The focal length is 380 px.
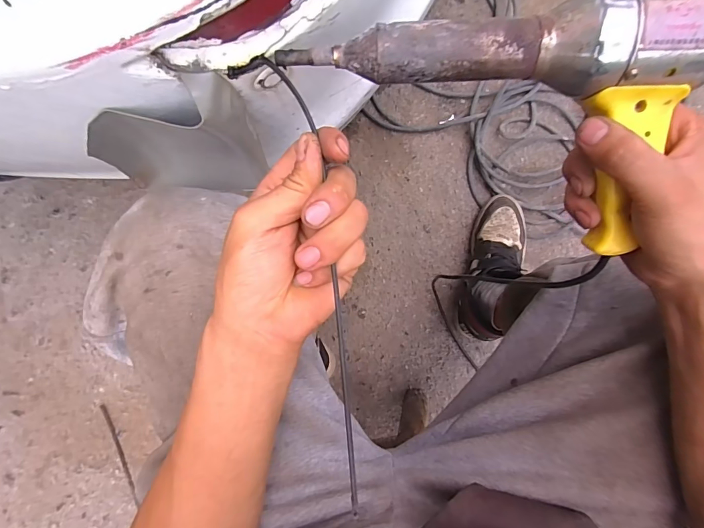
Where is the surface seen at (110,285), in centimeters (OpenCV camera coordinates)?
(-18.5, 1.6, 30.3)

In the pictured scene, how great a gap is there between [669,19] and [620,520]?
0.339m

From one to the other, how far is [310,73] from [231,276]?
16.9cm

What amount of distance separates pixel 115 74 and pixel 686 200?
0.307 m

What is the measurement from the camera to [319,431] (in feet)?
1.133

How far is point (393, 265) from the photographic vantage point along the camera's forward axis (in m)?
0.761

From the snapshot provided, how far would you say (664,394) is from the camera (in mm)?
275

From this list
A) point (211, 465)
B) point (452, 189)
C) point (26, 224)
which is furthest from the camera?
point (26, 224)

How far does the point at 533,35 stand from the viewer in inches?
7.73

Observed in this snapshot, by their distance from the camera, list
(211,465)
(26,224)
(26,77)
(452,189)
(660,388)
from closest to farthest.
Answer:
(26,77), (211,465), (660,388), (452,189), (26,224)

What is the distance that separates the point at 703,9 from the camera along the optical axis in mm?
177

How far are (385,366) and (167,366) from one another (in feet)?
1.755

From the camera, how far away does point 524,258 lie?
0.711 m

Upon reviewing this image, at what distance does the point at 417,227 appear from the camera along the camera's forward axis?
0.751m

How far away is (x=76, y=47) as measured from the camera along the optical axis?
0.583 ft

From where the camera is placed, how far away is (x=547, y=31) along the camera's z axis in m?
0.195

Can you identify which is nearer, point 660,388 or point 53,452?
point 660,388

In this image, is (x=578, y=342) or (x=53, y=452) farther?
(x=53, y=452)

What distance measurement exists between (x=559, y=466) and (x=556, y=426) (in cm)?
3.2

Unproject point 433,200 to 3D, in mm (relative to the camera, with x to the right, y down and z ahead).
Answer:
(163, -126, 744)

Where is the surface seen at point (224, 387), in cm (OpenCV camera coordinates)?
(-7.2, 7.1, 22.4)

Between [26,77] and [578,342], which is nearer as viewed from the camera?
[26,77]

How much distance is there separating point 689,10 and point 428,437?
40.2cm
